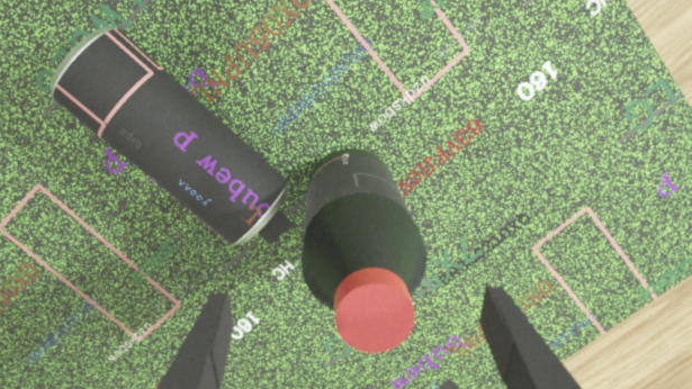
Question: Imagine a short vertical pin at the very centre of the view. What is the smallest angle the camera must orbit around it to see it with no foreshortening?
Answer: Approximately 72 degrees.

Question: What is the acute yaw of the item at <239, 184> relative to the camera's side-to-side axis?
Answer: Approximately 45 degrees.

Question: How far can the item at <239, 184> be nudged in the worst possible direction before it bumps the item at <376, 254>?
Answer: Approximately 11 millimeters.

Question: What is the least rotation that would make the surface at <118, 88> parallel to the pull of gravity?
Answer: Approximately 68 degrees.

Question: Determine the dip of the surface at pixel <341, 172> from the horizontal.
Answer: Approximately 90 degrees.

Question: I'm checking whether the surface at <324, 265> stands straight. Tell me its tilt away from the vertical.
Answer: Approximately 27 degrees.

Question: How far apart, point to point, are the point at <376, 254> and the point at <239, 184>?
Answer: Approximately 110 millimeters.

